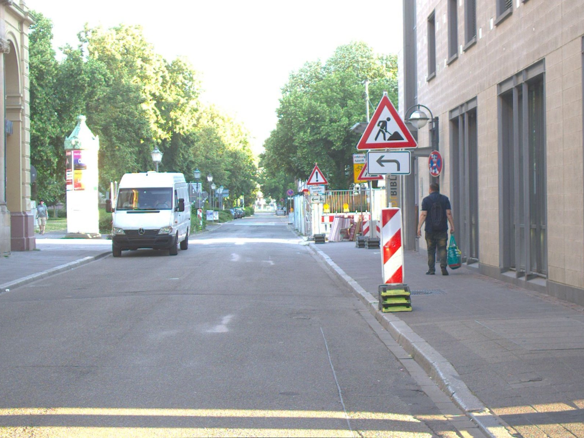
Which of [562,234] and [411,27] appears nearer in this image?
[562,234]

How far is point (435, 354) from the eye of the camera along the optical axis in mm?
12287

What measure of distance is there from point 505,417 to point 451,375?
72.6 inches

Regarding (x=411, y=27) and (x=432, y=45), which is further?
(x=411, y=27)

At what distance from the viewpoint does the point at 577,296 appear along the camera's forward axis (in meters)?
17.0

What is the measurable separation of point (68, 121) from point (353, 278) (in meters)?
51.3

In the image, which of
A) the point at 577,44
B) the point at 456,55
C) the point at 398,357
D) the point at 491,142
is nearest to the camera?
the point at 398,357

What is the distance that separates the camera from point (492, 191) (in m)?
23.6

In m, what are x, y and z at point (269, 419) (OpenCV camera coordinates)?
(-0.16, 1.43, 8.95)

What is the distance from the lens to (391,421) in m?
9.06

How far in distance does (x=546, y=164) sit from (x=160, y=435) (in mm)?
12610

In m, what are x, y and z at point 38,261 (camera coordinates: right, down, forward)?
(-6.39, 1.06, 31.49)

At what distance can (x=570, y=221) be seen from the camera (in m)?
17.2

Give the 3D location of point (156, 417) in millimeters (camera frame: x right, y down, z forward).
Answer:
(-980, 1423, 9036)

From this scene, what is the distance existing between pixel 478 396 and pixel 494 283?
1149 centimetres

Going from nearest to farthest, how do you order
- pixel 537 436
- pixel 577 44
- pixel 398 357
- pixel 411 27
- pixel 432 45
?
pixel 537 436, pixel 398 357, pixel 577 44, pixel 432 45, pixel 411 27

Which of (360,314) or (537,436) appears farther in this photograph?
(360,314)

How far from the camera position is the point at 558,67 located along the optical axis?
59.1 ft

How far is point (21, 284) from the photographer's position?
77.7 feet

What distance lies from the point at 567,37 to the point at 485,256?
8.94m

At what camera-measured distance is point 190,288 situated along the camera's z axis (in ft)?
71.8

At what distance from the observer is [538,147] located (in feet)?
64.1

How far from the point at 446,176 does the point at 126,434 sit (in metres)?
21.2
